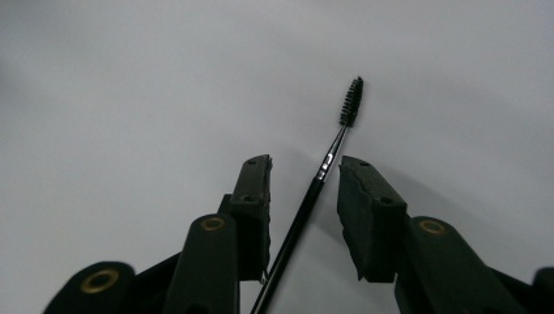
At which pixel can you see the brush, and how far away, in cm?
(331, 153), 13.9 cm

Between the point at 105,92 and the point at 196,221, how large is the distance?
0.153 m

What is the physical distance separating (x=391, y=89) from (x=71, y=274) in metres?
0.193

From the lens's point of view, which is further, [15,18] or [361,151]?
[15,18]

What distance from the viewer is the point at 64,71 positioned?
0.192m

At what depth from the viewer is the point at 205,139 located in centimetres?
15.6

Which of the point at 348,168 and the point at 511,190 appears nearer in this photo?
the point at 348,168

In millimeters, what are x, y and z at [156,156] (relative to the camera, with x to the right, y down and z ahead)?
(-68, 0, 159)

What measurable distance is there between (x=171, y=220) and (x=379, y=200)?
112 millimetres

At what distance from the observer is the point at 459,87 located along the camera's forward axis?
136 mm

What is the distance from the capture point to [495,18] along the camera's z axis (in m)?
0.142

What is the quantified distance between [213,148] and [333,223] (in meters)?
0.073

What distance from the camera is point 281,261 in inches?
5.12

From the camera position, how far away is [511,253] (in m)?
0.113

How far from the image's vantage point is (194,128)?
0.159 m

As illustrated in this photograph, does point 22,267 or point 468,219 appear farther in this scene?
point 22,267

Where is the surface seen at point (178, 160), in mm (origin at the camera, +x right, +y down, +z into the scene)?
(-54, 2, 156)

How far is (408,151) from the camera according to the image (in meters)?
0.132
